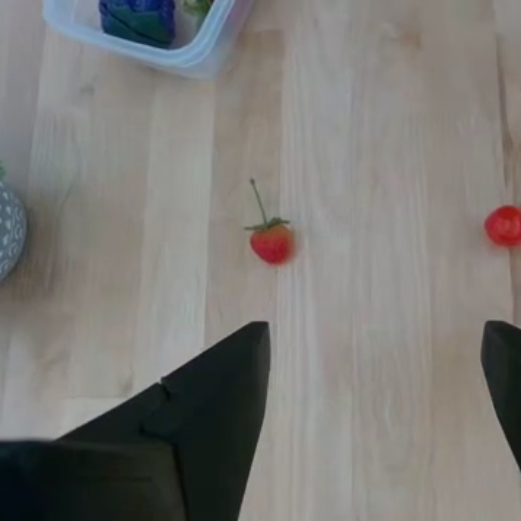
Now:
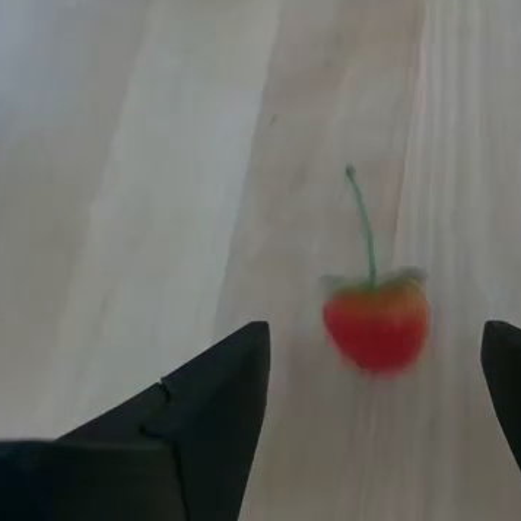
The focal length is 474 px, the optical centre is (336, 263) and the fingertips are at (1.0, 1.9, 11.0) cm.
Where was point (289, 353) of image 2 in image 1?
[239, 265]
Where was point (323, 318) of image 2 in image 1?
[247, 246]
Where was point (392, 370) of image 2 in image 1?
[281, 263]
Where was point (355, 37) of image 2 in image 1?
[252, 111]
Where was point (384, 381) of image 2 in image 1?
[280, 269]
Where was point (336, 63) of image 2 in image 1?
[244, 125]
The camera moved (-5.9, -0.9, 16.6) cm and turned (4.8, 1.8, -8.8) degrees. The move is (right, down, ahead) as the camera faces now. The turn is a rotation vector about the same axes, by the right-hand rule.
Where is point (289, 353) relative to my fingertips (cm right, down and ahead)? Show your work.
Match in image 1: (239, 265)
Lens distortion: small
With the camera's turn undone = (239, 265) rotated by (-4.8, -1.8, 8.8) degrees = (221, 289)
Parallax in x = 221 - 289 = -68 px
Pixels from centre = 221 - 336 = -115 px
Depth = (focal length × move right - pixels from centre × move ahead) / parallax = (474 × (-5.9) - (-115) × 16.6) / (-68) = (-2796.6 - (-1909)) / (-68) = -887.6 / (-68) = 13.1 cm
Right of the camera = (x - centre x) × depth / focal length = (289 - 336) × 13.1 / 474 = -1.3 cm
Down from the camera = (y - centre y) × depth / focal length = (353 - 263) × 13.1 / 474 = 2.5 cm
Offset = (right, down, depth) - fingertips = (-1.3, 2.5, 13.1) - (1.0, 1.9, 11.0) = (-2.3, 0.6, 2.1) cm
Between the fingers? no
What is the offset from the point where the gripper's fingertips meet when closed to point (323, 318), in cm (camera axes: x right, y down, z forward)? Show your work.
Match in image 1: (247, 246)
Lens distortion: small
With the camera's turn undone = (247, 246) rotated by (-4.8, -1.8, 8.8) degrees = (232, 271)
Parallax in x = 232 - 323 = -91 px
Pixels from centre = 232 - 336 = -104 px
Depth = (focal length × move right - pixels from centre × move ahead) / parallax = (474 × (-5.9) - (-104) × 16.6) / (-91) = (-2796.6 - (-1726.4)) / (-91) = -1070.2 / (-91) = 11.8 cm
Right of the camera = (x - centre x) × depth / focal length = (323 - 336) × 11.8 / 474 = -0.3 cm
Down from the camera = (y - centre y) × depth / focal length = (318 - 263) × 11.8 / 474 = 1.4 cm
Offset = (right, down, depth) - fingertips = (-0.3, 1.4, 11.8) - (1.0, 1.9, 11.0) = (-1.3, -0.5, 0.8) cm
Between the fingers? maybe
